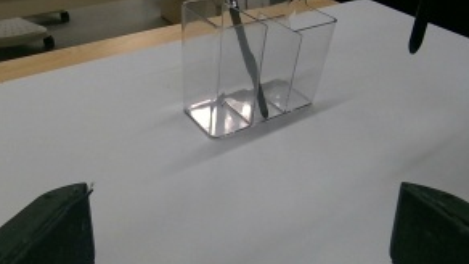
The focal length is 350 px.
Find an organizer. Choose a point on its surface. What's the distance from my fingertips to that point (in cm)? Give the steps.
Where the fingertips would meet: at (235, 201), depth ≈ 11.4 cm
Organizer: at (256, 37), depth ≈ 26.5 cm
Ahead = object depth - fingertip depth = 26.5 - 11.4 = 15.1 cm
Right of the fingertips ≈ 2.8 cm
Down from the fingertips ≈ -11.4 cm
Total distance = sqrt(ahead^2 + right^2 + down^2) = sqrt(15.1^2 + 2.8^2 + (-11.4)^2) = 19.1 cm
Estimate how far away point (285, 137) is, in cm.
32.3
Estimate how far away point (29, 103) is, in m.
0.348
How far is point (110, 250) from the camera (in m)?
0.231
